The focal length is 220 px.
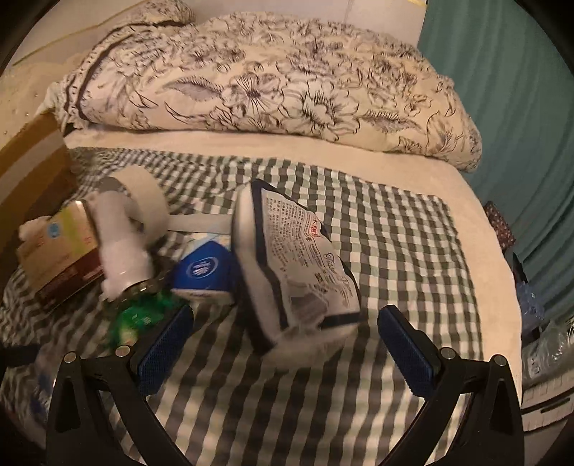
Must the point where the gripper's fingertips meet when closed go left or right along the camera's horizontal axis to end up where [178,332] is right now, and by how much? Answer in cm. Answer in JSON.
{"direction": "left", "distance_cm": 5.1}

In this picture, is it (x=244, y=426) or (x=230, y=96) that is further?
(x=230, y=96)

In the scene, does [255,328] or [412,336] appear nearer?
[412,336]

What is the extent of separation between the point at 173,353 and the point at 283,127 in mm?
356

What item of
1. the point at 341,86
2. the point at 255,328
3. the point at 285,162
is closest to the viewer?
the point at 255,328

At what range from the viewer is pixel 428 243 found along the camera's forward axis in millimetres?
210

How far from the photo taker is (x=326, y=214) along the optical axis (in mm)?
223

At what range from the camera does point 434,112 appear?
315 millimetres

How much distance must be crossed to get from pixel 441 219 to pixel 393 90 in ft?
0.880

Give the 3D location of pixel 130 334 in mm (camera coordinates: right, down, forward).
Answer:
(-105, 63, 113)

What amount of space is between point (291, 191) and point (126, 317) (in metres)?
0.200

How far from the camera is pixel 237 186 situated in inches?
9.81

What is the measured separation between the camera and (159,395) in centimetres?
10.8

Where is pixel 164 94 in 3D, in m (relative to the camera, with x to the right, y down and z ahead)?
(-0.220, -0.266, 0.290)

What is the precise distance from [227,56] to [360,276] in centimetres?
41.9

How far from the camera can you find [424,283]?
0.590 feet

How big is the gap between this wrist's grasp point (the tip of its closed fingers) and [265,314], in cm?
2.5

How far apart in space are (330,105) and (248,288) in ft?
1.072

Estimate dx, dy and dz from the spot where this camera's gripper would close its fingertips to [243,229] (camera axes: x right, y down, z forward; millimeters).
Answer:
(-28, -43, 4)

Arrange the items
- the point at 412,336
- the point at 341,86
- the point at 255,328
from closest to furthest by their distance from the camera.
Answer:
the point at 412,336 < the point at 255,328 < the point at 341,86

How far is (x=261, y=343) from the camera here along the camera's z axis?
10.3 centimetres

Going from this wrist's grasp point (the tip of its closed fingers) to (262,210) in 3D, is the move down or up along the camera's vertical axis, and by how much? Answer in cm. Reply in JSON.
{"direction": "up", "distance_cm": 5.7}

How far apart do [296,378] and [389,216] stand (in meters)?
0.195

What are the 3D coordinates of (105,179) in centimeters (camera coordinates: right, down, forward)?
(-16.6, -5.6, 14.7)

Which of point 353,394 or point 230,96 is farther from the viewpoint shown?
point 230,96

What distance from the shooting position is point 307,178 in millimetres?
255

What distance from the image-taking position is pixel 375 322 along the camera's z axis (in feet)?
0.523
